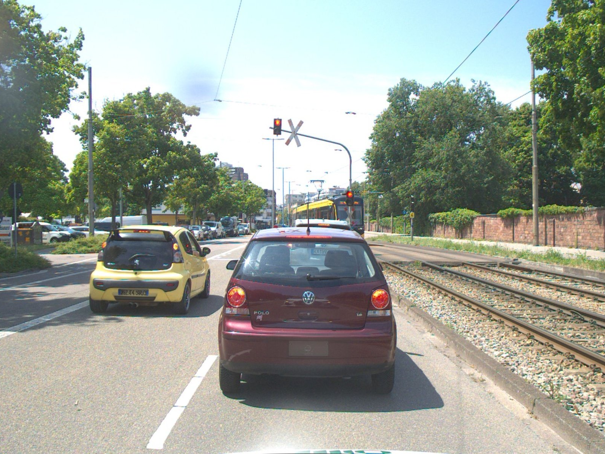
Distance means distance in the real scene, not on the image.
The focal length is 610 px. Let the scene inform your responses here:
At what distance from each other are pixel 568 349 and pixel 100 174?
3920 cm

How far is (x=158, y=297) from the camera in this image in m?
9.73

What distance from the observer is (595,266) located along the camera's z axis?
18679 millimetres

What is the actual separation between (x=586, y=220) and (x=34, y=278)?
26098mm

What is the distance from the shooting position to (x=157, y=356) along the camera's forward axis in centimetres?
705

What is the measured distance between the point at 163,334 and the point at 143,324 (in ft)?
3.16

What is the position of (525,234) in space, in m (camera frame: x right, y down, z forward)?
(14.66, 0.46, 40.04)

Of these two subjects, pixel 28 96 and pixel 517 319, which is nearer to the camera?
pixel 517 319

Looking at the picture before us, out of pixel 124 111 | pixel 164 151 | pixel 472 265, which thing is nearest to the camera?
pixel 472 265

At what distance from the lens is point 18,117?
22.5 meters

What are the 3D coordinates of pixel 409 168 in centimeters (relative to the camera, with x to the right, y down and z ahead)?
(1269, -660, 7198)

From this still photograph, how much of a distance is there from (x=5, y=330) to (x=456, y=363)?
612cm

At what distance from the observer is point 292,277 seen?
5.48 m

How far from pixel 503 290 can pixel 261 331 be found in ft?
34.8

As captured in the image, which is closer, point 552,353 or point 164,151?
point 552,353

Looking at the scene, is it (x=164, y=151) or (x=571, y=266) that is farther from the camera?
(x=164, y=151)

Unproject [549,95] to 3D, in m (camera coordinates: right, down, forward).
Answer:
(11.19, -5.68, 27.48)

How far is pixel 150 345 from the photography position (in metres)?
7.70

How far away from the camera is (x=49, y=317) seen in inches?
384

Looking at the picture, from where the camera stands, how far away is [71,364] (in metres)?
6.63

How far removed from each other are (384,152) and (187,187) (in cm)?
2451

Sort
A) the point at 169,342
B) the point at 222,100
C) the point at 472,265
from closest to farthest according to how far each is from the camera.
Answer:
1. the point at 169,342
2. the point at 472,265
3. the point at 222,100

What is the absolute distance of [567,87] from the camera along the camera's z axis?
27.0 m
